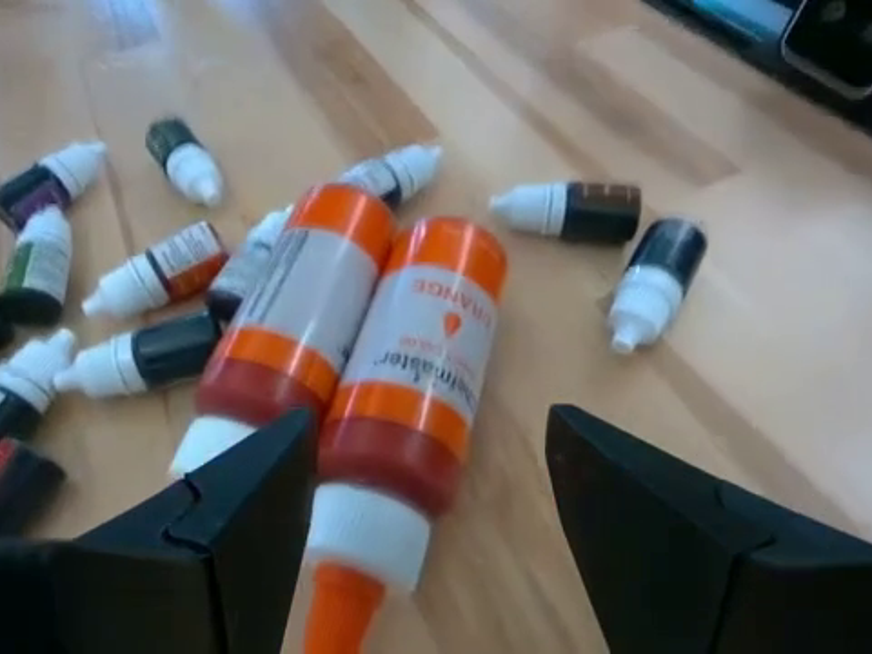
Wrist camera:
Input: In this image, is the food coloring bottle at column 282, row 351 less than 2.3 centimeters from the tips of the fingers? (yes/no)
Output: no
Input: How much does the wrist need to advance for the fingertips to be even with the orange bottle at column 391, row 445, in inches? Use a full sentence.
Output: The fingertips would draw level with the orange bottle at column 391, row 445 after a forward move of 0.5 inches.
